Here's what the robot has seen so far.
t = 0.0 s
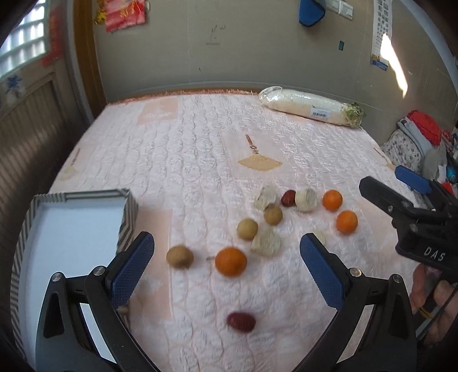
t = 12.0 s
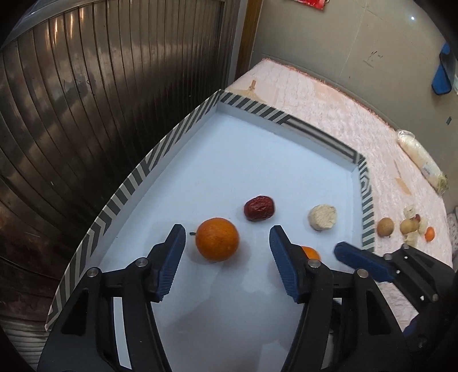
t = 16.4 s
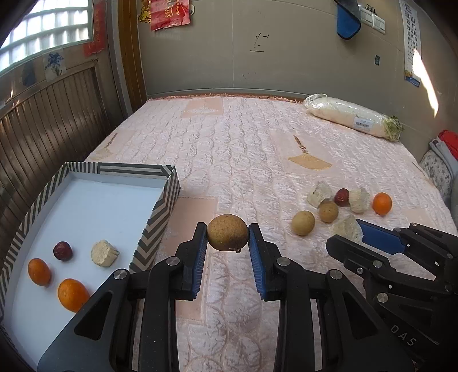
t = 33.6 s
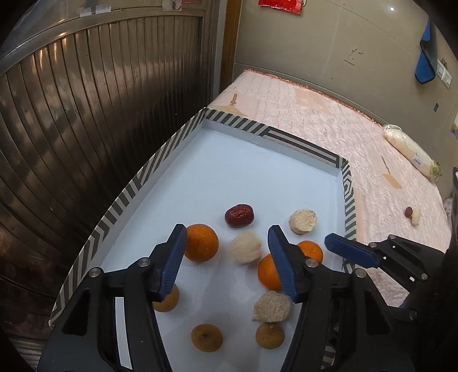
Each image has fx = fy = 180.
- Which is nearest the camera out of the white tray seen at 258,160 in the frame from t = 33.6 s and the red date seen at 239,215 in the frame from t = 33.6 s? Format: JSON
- {"result": "red date"}
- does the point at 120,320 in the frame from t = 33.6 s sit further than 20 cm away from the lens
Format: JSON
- {"result": false}
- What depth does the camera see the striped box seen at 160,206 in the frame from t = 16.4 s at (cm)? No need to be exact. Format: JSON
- {"result_cm": 15}
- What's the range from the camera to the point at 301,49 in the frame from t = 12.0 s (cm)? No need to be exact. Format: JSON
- {"result_cm": 48}
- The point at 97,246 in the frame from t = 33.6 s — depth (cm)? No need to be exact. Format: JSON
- {"result_cm": 12}
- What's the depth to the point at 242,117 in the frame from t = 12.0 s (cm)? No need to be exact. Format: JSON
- {"result_cm": 23}
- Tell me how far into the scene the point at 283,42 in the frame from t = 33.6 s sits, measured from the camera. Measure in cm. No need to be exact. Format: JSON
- {"result_cm": 48}
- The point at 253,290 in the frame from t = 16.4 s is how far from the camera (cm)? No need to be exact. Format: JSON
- {"result_cm": 13}
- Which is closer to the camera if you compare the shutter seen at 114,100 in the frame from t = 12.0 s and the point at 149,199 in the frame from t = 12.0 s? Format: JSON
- {"result": "point at 149,199 in the frame from t = 12.0 s"}
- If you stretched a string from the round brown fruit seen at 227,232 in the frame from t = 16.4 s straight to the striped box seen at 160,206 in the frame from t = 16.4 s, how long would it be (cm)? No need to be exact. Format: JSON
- {"result_cm": 8}
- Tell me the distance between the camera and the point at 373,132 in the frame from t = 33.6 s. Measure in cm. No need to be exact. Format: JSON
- {"result_cm": 38}
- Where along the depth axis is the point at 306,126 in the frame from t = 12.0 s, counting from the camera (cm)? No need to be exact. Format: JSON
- {"result_cm": 20}
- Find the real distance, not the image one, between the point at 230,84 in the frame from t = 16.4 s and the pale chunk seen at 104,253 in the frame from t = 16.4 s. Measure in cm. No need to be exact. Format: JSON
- {"result_cm": 67}
